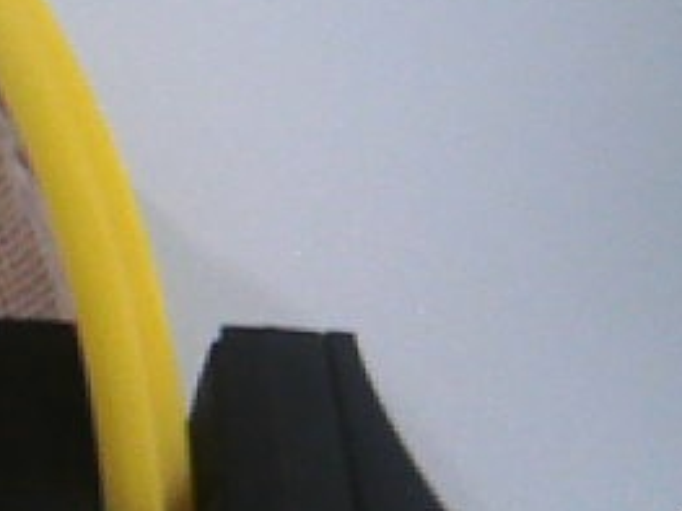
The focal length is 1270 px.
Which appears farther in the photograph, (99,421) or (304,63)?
(304,63)

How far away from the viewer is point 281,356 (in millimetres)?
112

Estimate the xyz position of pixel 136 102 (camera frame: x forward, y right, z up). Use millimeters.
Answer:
(241, -39, 29)

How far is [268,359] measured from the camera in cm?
11.1

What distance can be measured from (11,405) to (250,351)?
22 mm

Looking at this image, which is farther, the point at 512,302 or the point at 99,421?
the point at 512,302

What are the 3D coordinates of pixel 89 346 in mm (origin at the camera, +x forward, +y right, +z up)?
(97, -19, -7)

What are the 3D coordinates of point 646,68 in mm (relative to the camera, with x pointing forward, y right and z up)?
(263, 60, 38)

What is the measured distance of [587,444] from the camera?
24.4cm

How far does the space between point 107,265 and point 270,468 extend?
19 millimetres

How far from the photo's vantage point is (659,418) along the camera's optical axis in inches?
9.76

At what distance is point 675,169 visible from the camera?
0.851 feet

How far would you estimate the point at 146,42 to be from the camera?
9.61 inches

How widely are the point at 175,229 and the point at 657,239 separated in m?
0.09

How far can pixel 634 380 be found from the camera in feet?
0.81

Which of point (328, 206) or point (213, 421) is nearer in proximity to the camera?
point (213, 421)

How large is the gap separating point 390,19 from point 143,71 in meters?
0.05

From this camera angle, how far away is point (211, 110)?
24.4cm

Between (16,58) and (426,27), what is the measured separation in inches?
6.51

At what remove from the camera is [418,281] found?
0.24m
